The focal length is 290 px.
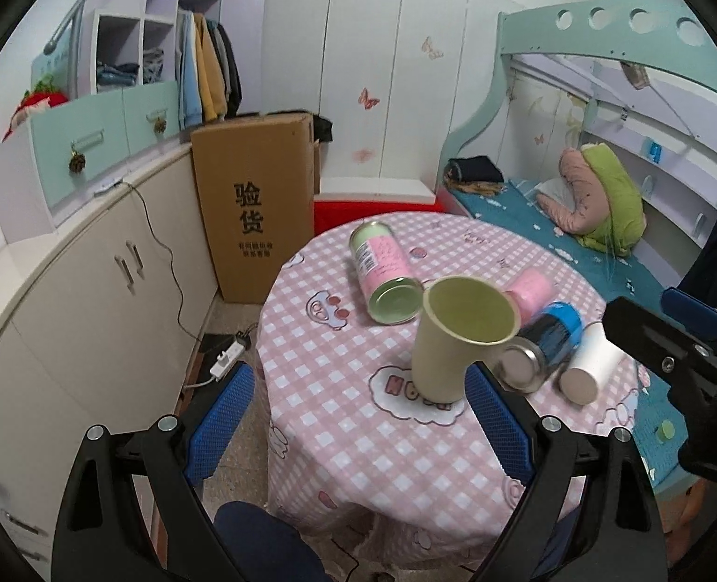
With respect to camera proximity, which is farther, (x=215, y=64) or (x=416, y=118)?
(x=416, y=118)

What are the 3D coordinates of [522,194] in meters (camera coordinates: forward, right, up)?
(1.637, 1.109, 0.649)

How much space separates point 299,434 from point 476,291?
0.651 feet

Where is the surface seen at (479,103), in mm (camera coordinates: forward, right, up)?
(1394, 758, 1168)

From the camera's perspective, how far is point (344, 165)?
1.636 meters

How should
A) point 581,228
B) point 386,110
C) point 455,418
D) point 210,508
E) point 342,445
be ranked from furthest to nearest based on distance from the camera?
1. point 386,110
2. point 581,228
3. point 210,508
4. point 455,418
5. point 342,445

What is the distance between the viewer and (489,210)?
1.348 meters

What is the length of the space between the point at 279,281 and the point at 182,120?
1024mm

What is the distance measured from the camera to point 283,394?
0.253 meters

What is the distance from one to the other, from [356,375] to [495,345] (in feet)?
0.471

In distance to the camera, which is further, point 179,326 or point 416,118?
point 416,118

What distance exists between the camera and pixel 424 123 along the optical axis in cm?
149.0

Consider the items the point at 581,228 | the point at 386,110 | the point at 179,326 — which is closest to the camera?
the point at 179,326

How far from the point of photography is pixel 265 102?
1.316 metres

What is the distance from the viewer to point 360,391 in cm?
26.3

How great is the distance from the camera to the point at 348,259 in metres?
0.435

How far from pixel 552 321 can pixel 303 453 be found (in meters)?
0.278

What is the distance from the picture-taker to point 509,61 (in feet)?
3.801

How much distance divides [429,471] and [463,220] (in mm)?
500

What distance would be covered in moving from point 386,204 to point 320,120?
57.7 cm

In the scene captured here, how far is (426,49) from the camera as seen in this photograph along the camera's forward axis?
3.867 ft

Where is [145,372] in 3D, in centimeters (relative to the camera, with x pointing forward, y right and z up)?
(65.5, -62.9, -24.5)

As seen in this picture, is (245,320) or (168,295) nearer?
(168,295)
